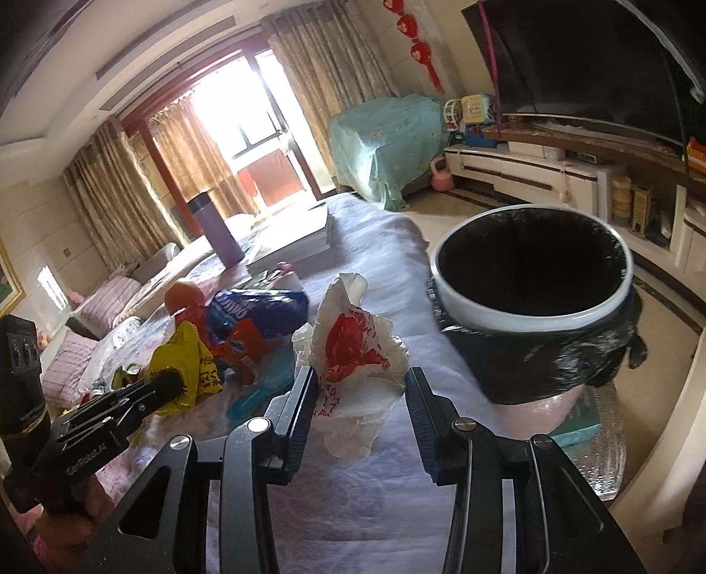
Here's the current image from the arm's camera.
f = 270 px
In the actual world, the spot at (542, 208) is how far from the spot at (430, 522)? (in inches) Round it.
Around 12 in.
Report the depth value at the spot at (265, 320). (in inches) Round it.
Around 9 in.
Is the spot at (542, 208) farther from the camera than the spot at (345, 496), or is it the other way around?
The spot at (542, 208).
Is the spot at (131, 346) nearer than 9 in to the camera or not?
No.
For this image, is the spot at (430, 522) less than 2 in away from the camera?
No.
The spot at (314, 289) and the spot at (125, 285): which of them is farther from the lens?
The spot at (125, 285).
